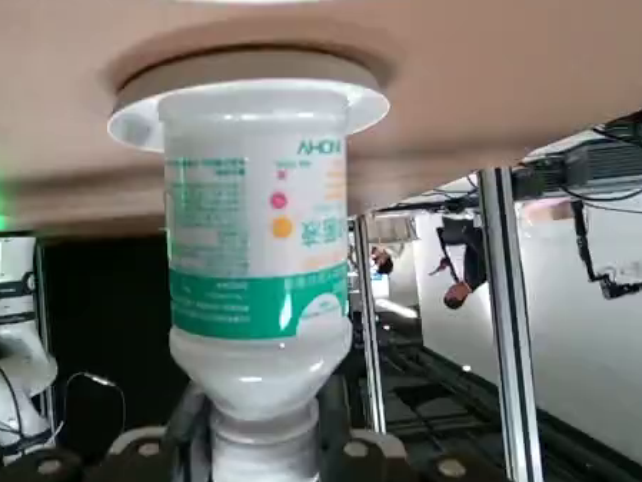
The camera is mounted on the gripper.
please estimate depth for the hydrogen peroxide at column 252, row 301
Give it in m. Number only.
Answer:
0.122
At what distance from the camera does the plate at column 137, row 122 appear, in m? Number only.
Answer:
0.371
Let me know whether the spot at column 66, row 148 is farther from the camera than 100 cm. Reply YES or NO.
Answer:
NO
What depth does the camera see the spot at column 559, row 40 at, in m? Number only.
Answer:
0.326
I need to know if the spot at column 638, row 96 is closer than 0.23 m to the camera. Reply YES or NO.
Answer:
NO
